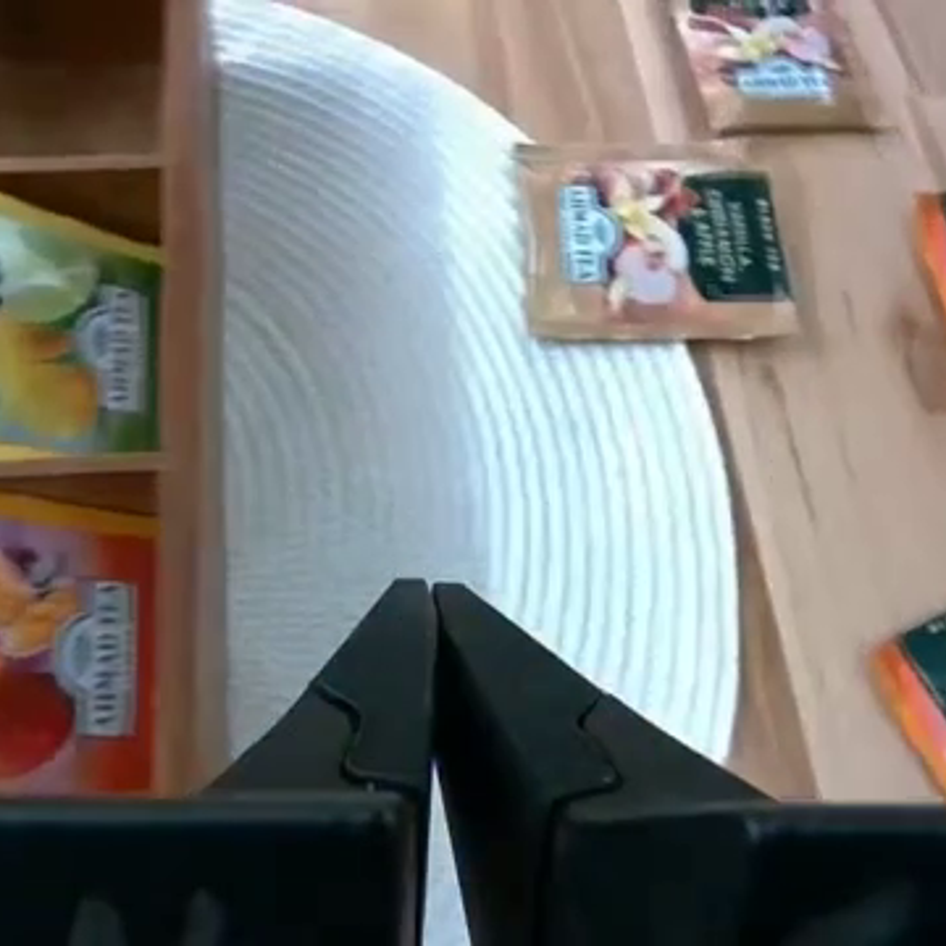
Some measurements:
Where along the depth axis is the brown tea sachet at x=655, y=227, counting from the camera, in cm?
25.1
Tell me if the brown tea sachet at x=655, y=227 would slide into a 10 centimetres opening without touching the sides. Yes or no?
yes
